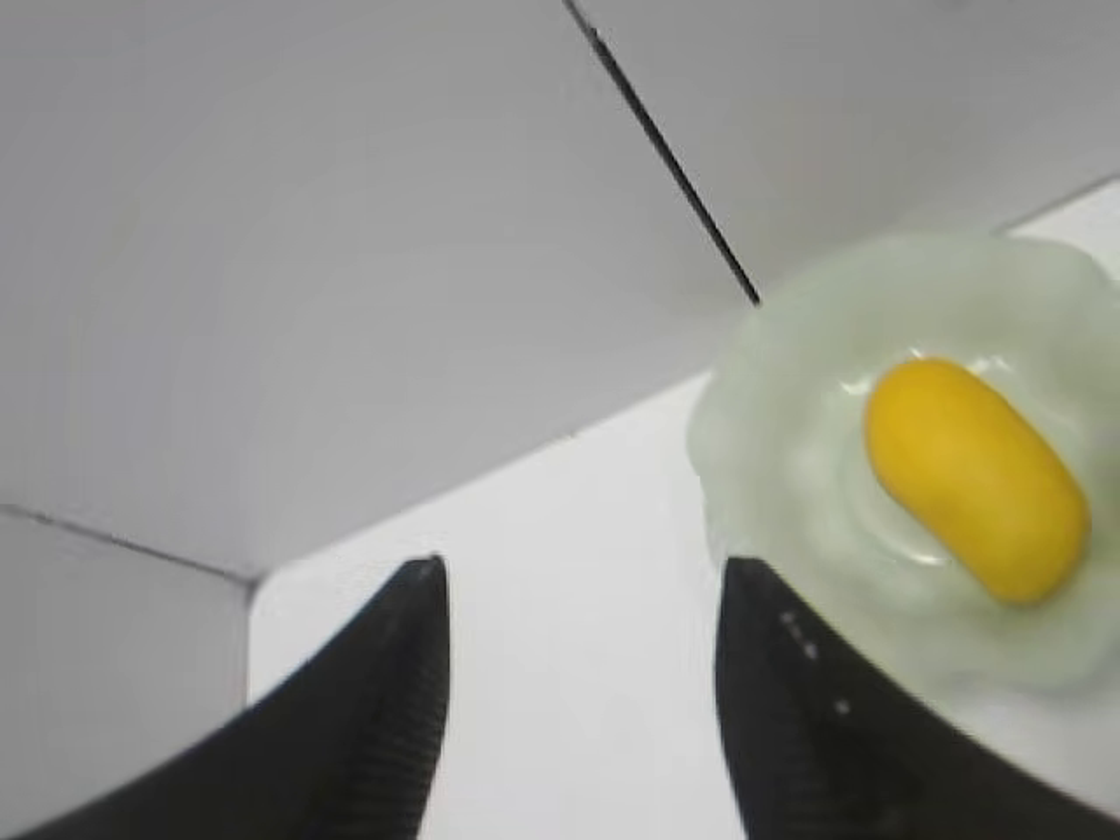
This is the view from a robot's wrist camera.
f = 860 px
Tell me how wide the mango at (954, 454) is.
6.0 centimetres.

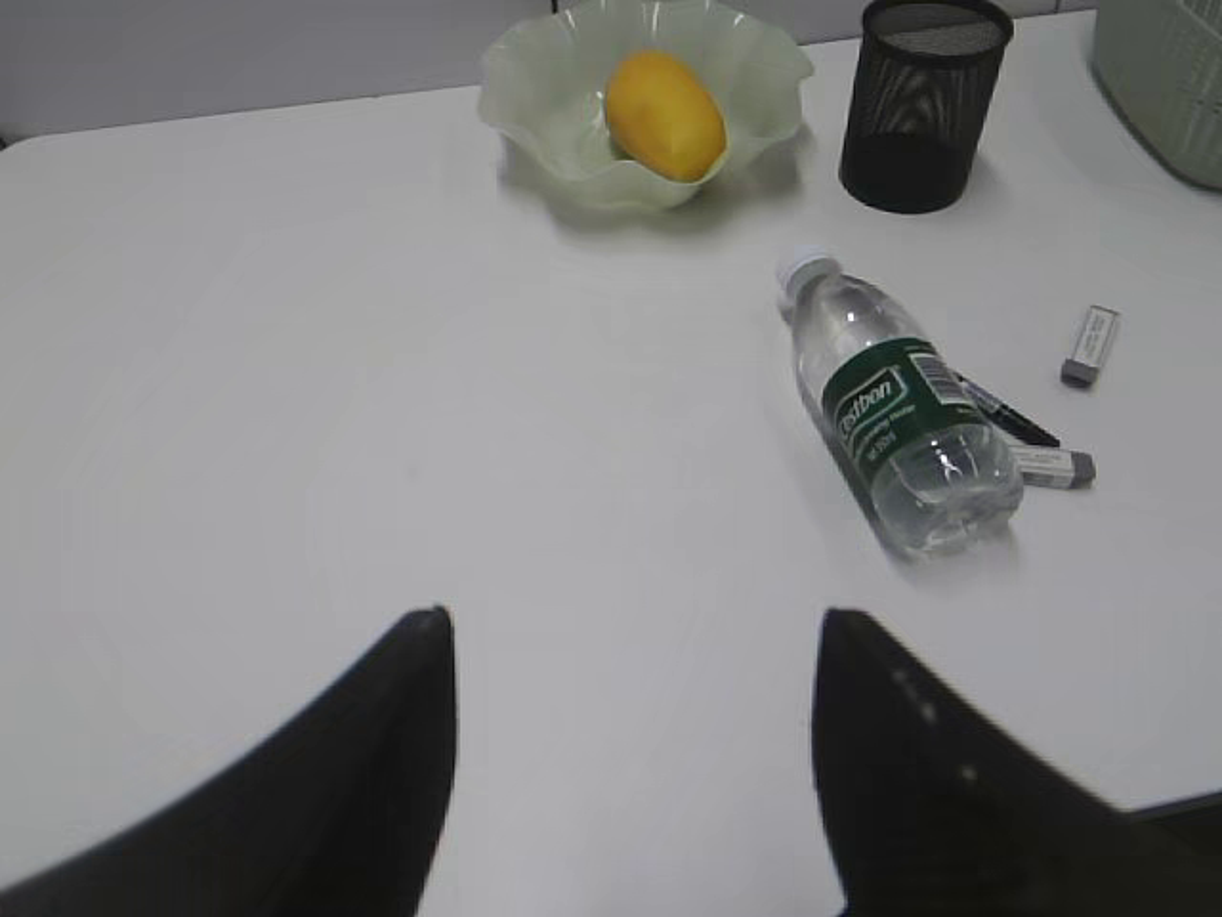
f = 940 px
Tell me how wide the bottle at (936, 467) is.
5.9 centimetres.

